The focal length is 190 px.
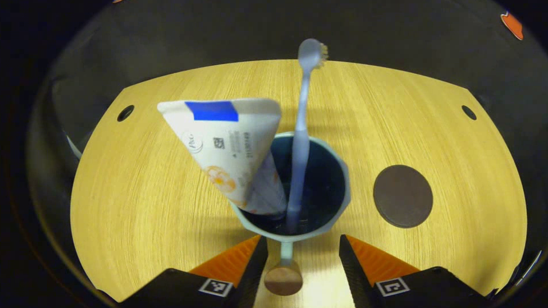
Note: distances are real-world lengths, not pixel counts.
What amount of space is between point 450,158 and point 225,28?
508mm

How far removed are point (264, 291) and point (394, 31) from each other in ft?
1.82

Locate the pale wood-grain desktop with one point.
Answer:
(137, 200)

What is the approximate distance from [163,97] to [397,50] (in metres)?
0.55

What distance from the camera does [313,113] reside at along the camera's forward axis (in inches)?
10.44

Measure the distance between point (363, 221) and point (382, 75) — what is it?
13.70 inches

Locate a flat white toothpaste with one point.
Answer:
[229,148]

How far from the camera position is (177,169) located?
233 mm

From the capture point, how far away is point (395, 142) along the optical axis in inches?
8.57

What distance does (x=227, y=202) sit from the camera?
0.664 ft

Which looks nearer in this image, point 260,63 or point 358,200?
point 358,200

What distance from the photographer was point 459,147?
19.6 centimetres

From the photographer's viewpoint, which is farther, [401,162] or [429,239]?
[401,162]

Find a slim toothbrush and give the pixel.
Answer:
(302,137)

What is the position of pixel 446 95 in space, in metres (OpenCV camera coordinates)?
(0.418, -0.176, 0.278)

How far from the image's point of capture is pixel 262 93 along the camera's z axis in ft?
1.01

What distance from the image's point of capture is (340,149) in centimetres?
22.4

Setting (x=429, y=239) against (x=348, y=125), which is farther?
(x=348, y=125)

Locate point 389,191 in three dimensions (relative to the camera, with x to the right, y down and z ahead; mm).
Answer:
(134, 50, 180)

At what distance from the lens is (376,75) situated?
0.32m
